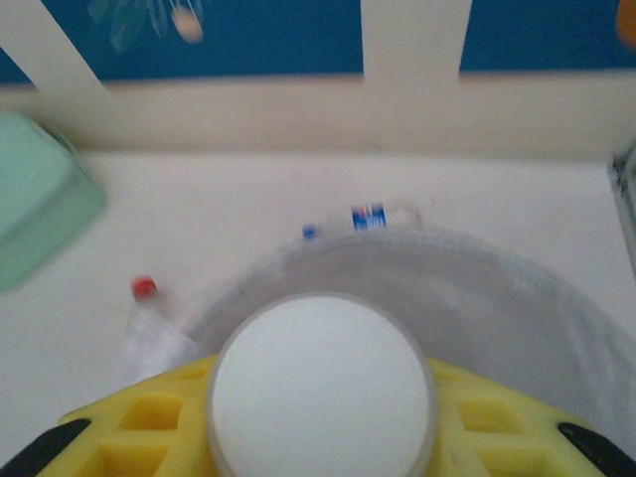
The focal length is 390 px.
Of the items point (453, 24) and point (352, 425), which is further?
point (453, 24)

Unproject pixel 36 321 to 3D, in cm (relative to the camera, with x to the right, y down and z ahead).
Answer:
(-40.7, 12.1, 56.2)

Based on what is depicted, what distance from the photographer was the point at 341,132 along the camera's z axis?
0.63 metres

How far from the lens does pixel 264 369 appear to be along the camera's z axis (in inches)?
2.69

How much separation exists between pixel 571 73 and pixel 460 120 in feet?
0.47

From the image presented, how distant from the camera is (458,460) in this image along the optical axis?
0.05 metres

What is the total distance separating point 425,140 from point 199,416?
0.62 meters

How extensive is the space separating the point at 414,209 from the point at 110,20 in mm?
488

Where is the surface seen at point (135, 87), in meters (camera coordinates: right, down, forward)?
(-0.285, -0.238, 0.613)

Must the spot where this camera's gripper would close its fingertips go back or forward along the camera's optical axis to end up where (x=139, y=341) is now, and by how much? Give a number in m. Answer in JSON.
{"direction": "forward", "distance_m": 0.121}

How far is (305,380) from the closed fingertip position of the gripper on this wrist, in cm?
2.9

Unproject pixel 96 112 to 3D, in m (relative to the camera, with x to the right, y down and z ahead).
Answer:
(-0.381, -0.218, 0.672)

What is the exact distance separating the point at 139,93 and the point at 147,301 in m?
0.33

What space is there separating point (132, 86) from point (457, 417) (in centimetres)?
68.5

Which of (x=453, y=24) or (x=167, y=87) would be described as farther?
(x=167, y=87)

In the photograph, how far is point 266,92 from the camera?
585 millimetres

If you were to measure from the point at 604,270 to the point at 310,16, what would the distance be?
48.1 cm

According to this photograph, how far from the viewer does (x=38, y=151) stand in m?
0.61

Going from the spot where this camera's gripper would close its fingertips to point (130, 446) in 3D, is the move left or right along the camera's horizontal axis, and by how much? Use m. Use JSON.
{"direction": "left", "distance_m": 0.029}

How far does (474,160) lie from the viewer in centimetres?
59.7

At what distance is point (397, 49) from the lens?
493 mm

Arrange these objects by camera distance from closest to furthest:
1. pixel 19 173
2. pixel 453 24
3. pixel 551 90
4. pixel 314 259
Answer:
pixel 314 259, pixel 453 24, pixel 551 90, pixel 19 173

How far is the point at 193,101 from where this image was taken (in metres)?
0.62

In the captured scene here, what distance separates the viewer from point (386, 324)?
0.07 m

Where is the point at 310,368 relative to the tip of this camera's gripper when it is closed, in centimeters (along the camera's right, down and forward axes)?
(-0.2, -1.1, -2.6)

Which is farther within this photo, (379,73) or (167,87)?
(167,87)

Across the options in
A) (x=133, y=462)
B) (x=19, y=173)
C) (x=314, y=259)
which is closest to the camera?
(x=133, y=462)
